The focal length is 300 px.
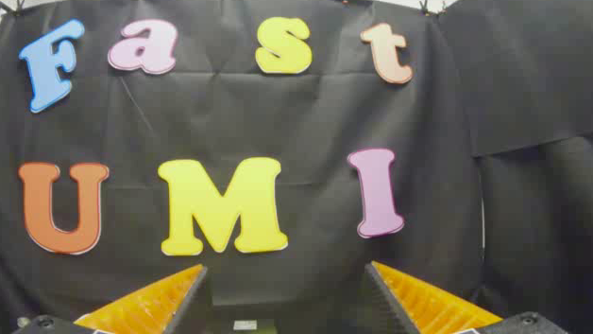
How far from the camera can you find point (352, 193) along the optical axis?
2.868 ft

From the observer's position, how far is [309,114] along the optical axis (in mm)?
919

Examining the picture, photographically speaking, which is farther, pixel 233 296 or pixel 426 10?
pixel 426 10

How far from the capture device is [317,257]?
82.2cm

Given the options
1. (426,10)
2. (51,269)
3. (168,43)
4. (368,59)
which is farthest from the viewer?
(426,10)

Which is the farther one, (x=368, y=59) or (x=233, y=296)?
(x=368, y=59)

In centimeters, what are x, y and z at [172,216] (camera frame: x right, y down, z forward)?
(-33.6, 15.8, 77.2)

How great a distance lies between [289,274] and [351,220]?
25.0cm

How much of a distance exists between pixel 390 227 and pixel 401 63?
656mm

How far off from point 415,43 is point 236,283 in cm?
113.6

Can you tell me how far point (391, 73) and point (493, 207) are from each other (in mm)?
648

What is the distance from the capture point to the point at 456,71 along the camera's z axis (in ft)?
3.361

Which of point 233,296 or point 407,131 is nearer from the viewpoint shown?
point 233,296

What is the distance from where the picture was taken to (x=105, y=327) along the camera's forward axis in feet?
0.242

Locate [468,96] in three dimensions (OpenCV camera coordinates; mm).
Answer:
(647, -292, 975)

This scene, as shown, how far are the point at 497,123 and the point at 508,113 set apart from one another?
0.207 feet

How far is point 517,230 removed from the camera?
77.3 centimetres

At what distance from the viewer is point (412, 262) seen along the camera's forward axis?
872 mm

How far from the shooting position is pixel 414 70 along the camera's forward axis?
1.002 meters

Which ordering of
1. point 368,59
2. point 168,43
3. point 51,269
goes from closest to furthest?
point 51,269, point 168,43, point 368,59

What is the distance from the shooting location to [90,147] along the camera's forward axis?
73.8cm

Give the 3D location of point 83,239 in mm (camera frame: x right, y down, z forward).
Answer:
(-598, 249, 681)

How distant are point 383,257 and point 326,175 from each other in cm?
34.0
